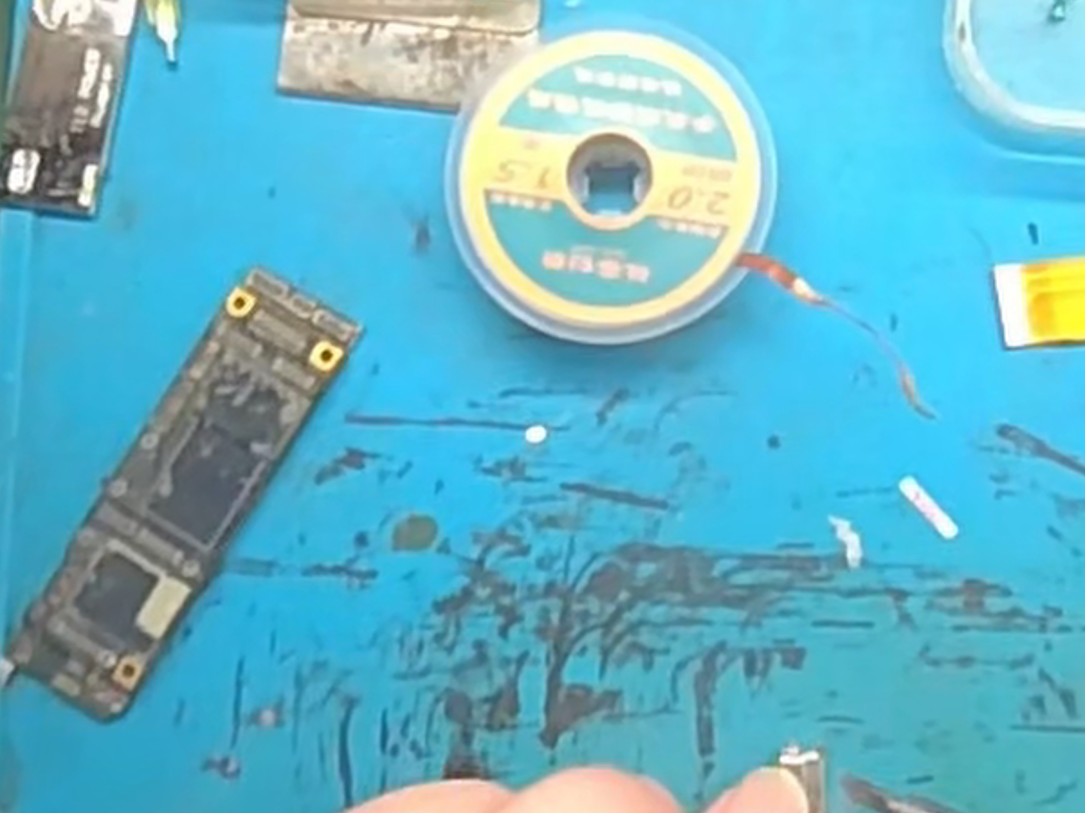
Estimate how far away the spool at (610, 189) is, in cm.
19.4
